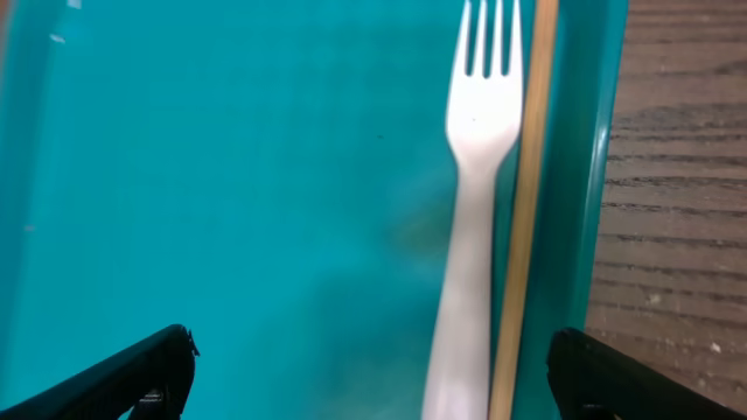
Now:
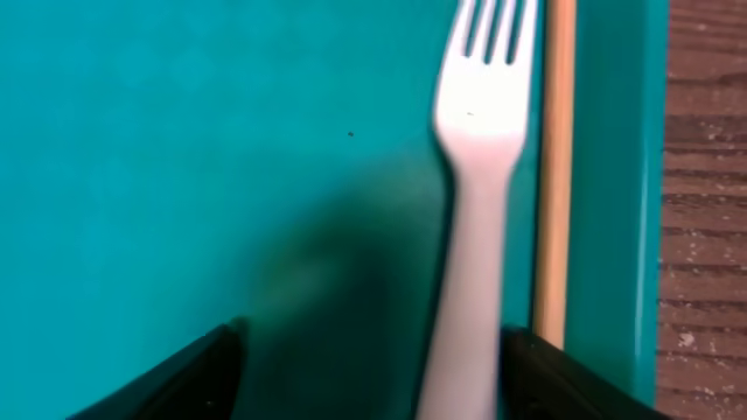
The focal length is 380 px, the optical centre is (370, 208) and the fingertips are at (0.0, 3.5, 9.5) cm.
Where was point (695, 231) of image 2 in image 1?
[673, 209]
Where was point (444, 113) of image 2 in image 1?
[452, 123]
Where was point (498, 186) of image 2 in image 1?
[490, 175]
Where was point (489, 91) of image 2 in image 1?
[488, 99]
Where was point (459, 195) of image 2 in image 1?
[463, 184]
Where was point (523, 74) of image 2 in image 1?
[517, 81]
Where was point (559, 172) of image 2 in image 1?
[531, 160]
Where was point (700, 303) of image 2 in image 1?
[671, 271]
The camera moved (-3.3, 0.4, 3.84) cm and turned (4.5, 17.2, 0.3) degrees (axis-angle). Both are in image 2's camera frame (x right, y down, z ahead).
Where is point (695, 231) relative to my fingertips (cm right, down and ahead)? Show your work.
Match in image 1: (673, 209)
Lens distortion: small
With the camera's turn undone = (673, 209) rotated by (-4.5, -17.2, -0.3) degrees = (519, 235)
Shift in x = 519 - 695 = -176 px
Pixels from centre = 519 - 370 = 149 px
Depth = (focal length * move right - pixels from centre * move ahead) / shift = (380 * (-3.3) - 149 * 3.84) / (-176) = (-1254 - 572.16) / (-176) = -1826.16 / (-176) = 10.4 cm
Right of the camera = (x - centre x) * depth / focal length = (695 - 370) * 10.4 / 380 = 8.9 cm
Down from the camera = (y - centre y) * depth / focal length = (231 - 208) * 10.4 / 380 = 0.6 cm
Offset = (right, down, depth) - fingertips = (8.9, 0.6, 10.4) - (0.0, 3.5, 9.5) = (8.9, -2.9, 0.9) cm
Between the fingers? no
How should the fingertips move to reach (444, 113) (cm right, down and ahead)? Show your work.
Match in image 1: (452, 123)
Lens distortion: small
With the camera's turn undone = (452, 123) rotated by (-4.5, -17.2, -0.3) degrees = (336, 155)
Shift in x = 336 - 444 = -108 px
Pixels from centre = 336 - 370 = -34 px
Depth = (focal length * move right - pixels from centre * move ahead) / shift = (380 * (-3.3) - (-34) * 3.84) / (-108) = (-1254 - (-130.56)) / (-108) = -1123.44 / (-108) = 10.4 cm
Right of the camera = (x - centre x) * depth / focal length = (444 - 370) * 10.4 / 380 = 2.0 cm
Down from the camera = (y - centre y) * depth / focal length = (113 - 208) * 10.4 / 380 = -2.6 cm
Offset = (right, down, depth) - fingertips = (2.0, -2.6, 10.4) - (0.0, 3.5, 9.5) = (2.0, -6.1, 0.9) cm
Between the fingers? no
